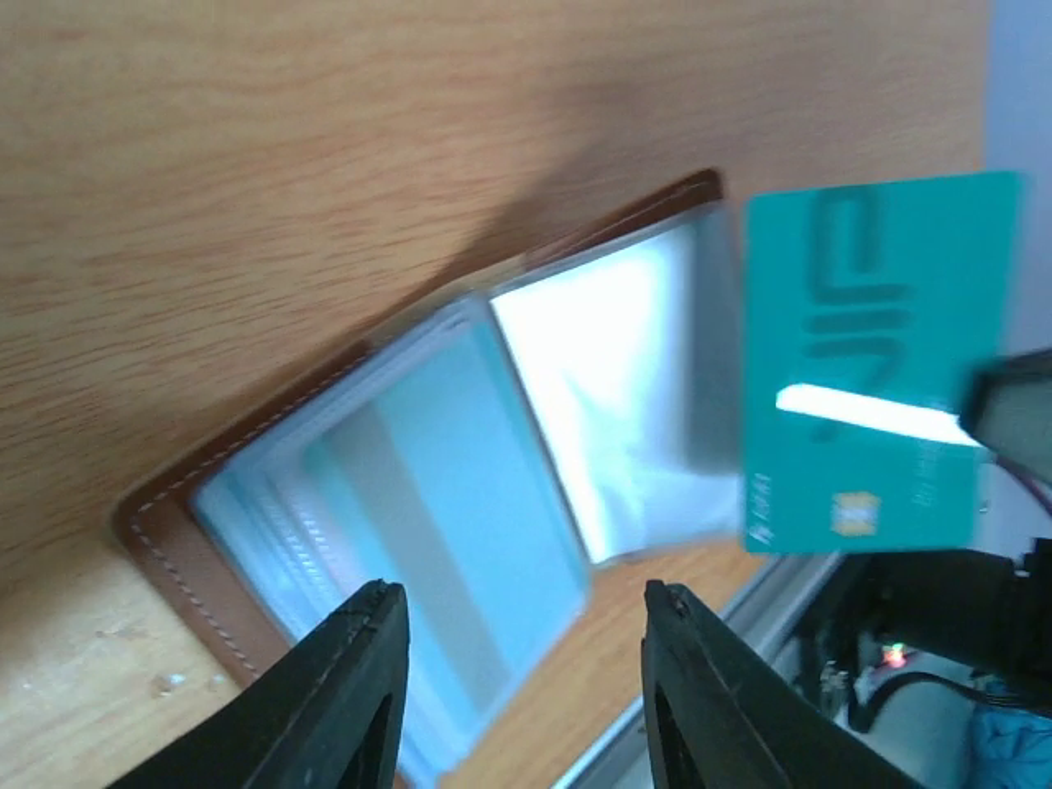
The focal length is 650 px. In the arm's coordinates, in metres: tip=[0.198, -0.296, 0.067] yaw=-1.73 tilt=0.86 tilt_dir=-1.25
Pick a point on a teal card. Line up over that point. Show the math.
Teal card: pixel (878, 280)
Where the gripper would land: (360, 544)
Gap right in the image ≈ 0.081 m
Gap up in the image ≈ 0.053 m
Image right, in the arm's axes = (cos(yaw), sin(yaw)) = (cos(-1.73), sin(-1.73)) = (-0.159, -0.987)
Image up, in the arm's axes = (-sin(yaw), cos(yaw)) = (0.987, -0.159)
Move = gap right * image right + gap up * image up = 0.081 * (-0.159, -0.987) + 0.053 * (0.987, -0.159) = (0.039, -0.088) m
New position = tip + move = (0.198, -0.296) + (0.039, -0.088) = (0.237, -0.384) m
Distance to move = sqrt(0.039^2 + (-0.088)^2) = 0.096 m
Lined up to begin with (within 0.02 m)? 0.096 >= 0.02, so no
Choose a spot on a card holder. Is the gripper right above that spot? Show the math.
Card holder: pixel (415, 464)
Where the gripper would land: (360, 544)
Gap right in the image ≈ 0.013 m
Gap up in the image ≈ 0.014 m
Image right, in the arm's axes = (cos(yaw), sin(yaw)) = (cos(-1.73), sin(-1.73)) = (-0.159, -0.987)
Image up, in the arm's axes = (-sin(yaw), cos(yaw)) = (0.987, -0.159)
Move = gap right * image right + gap up * image up = 0.013 * (-0.159, -0.987) + 0.014 * (0.987, -0.159) = (0.012, -0.015) m
New position = tip + move = (0.198, -0.296) + (0.012, -0.015) = (0.210, -0.311) m
Distance to move = sqrt(0.012^2 + (-0.015)^2) = 0.019 m
Lined up (within 0.02 m)? 0.019 < 0.02, so yes
